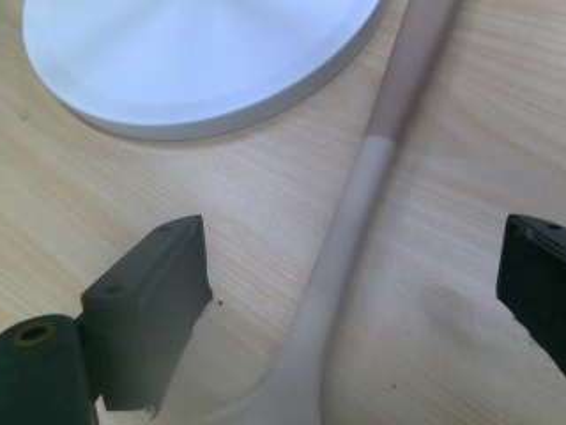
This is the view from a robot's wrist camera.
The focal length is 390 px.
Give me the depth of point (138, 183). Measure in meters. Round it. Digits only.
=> 0.18
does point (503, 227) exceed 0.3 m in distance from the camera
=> no
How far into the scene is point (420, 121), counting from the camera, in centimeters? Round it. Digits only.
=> 16
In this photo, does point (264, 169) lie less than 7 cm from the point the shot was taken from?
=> no
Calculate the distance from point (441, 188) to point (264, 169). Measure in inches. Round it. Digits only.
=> 3
